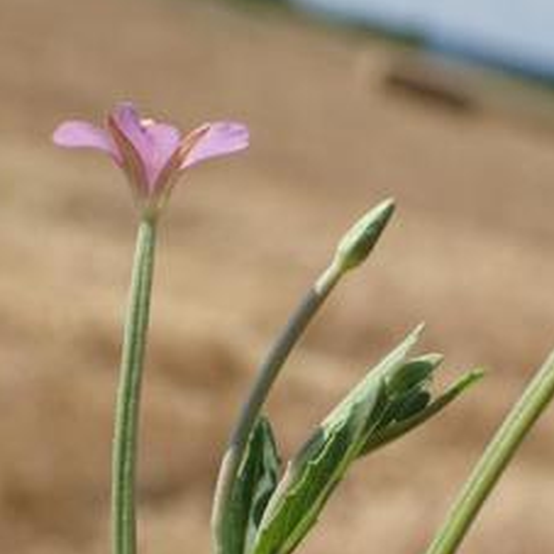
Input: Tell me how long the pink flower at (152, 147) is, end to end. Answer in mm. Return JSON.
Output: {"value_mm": 11}
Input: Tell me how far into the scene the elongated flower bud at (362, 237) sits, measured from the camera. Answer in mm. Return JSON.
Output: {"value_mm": 156}
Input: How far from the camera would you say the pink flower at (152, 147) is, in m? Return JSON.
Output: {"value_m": 0.158}
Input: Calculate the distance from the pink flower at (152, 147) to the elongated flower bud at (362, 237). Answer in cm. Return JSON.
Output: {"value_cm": 1.3}
